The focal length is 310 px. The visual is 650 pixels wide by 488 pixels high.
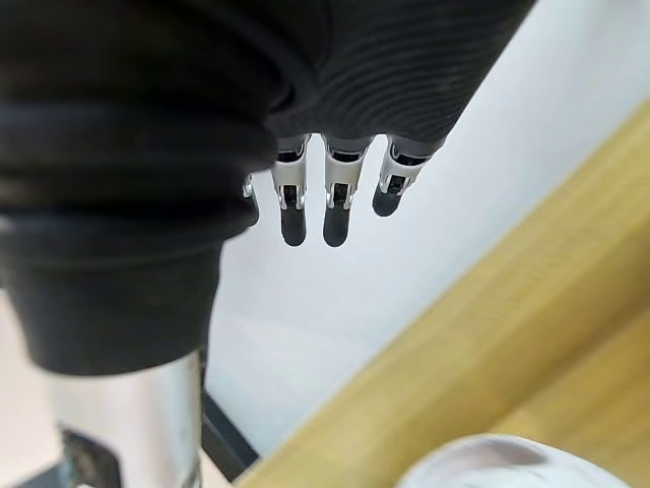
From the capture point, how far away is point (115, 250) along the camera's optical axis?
0.045m

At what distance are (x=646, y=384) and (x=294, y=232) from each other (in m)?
0.166

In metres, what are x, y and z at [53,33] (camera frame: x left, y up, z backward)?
(0.028, 0.024, -0.032)

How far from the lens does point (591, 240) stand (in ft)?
0.500

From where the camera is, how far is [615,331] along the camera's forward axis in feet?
0.459

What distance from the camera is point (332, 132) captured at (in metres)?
0.075

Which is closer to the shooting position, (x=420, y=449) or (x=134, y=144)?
(x=134, y=144)

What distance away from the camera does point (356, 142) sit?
0.101m

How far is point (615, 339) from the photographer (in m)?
0.138

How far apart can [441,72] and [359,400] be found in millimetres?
187

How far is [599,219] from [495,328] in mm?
74

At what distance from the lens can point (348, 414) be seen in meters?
0.197

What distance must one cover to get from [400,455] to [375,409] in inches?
1.14

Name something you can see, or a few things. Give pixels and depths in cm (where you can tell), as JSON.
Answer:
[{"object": "wooden shelf", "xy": [507, 345], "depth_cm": 16.6}, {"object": "pale wall", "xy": [489, 153]}, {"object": "slipper", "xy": [499, 464]}]

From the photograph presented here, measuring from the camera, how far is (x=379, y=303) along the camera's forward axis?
0.214m

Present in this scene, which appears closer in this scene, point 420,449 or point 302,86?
point 302,86

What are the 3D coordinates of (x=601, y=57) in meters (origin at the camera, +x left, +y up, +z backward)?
(-0.164, 0.113, -0.173)
